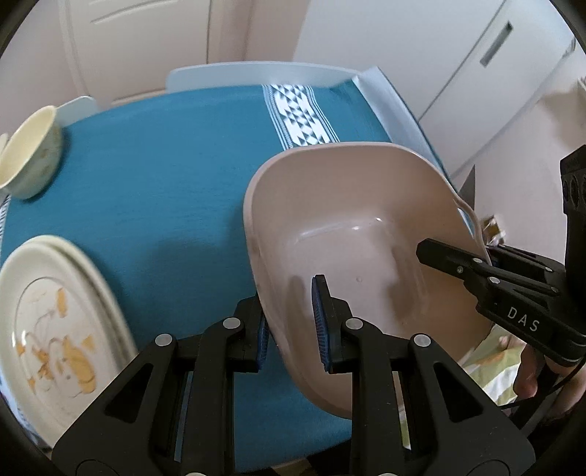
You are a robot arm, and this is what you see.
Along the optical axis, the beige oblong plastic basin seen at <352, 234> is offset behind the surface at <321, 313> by 9.3 cm.
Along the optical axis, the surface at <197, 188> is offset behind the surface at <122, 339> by 6.5 cm.
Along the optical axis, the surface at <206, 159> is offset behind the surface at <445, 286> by 4.2 cm.
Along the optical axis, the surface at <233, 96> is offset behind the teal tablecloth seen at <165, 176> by 6.1 cm.
